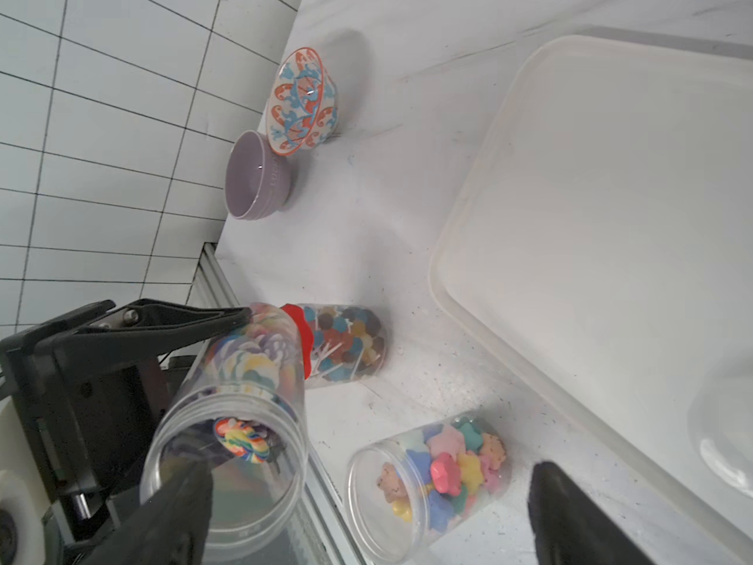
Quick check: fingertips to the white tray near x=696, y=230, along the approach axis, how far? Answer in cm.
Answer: roughly 15.7 centimetres
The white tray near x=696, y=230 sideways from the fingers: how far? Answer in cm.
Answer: right: 19.4 centimetres
